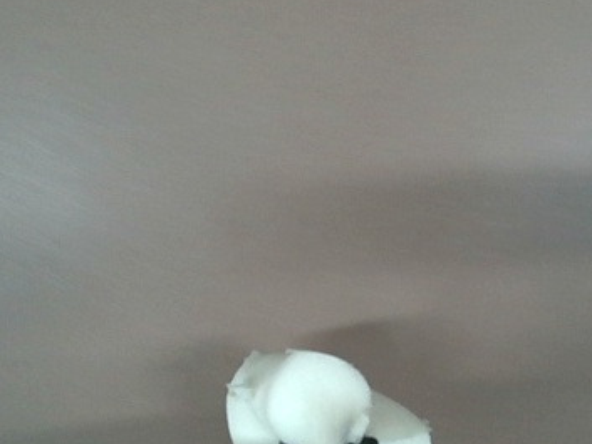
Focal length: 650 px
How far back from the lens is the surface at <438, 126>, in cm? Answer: 20.1 cm
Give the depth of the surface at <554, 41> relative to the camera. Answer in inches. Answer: 7.9 in
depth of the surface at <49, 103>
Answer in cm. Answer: 20.2 cm
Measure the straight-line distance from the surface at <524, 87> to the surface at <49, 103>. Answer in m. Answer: 0.144 m
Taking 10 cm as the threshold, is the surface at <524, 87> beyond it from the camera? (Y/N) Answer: Y
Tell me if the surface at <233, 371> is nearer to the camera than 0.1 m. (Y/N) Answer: N
